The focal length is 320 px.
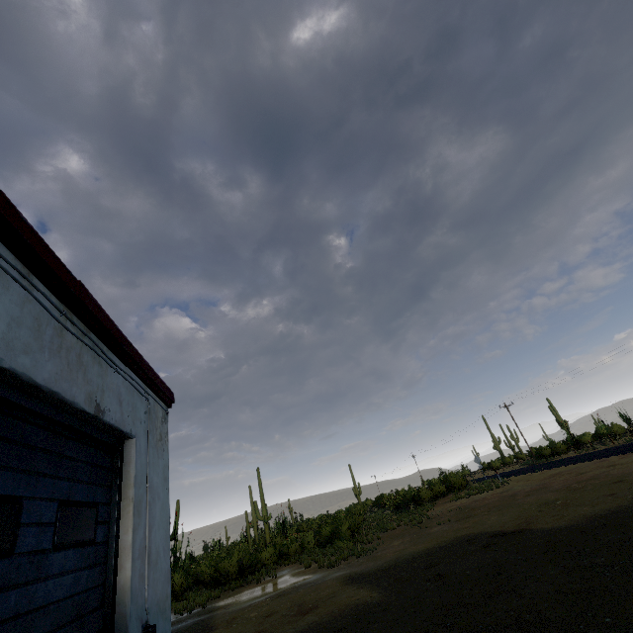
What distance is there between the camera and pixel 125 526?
131 inches

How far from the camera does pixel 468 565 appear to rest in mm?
8336

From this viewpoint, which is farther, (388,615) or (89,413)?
(388,615)

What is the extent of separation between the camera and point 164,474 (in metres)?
4.64

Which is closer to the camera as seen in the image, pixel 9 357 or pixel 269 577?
pixel 9 357

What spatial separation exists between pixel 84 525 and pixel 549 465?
125 feet

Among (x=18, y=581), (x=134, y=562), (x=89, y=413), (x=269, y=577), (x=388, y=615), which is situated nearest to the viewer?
(x=18, y=581)

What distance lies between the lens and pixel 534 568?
263 inches

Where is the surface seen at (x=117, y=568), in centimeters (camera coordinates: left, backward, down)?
(198, -314, 250)

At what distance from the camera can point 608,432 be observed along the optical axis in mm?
38750

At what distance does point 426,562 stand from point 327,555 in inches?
460

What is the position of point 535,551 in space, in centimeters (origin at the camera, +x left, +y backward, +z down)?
(-543, -785, 582)

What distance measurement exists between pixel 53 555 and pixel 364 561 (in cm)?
1503

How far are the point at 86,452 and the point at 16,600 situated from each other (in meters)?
1.19

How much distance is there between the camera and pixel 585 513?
9703mm

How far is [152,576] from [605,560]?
313 inches

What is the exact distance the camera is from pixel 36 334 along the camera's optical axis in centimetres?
234

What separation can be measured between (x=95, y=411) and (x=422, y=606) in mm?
7587

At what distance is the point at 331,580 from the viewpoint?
11.5 metres

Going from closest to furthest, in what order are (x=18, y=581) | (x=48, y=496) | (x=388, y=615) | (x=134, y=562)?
(x=18, y=581) → (x=48, y=496) → (x=134, y=562) → (x=388, y=615)

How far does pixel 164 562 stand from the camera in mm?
4090

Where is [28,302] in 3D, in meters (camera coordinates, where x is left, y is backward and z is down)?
(2.11, -2.32, -0.10)

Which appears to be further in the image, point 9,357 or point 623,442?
point 623,442
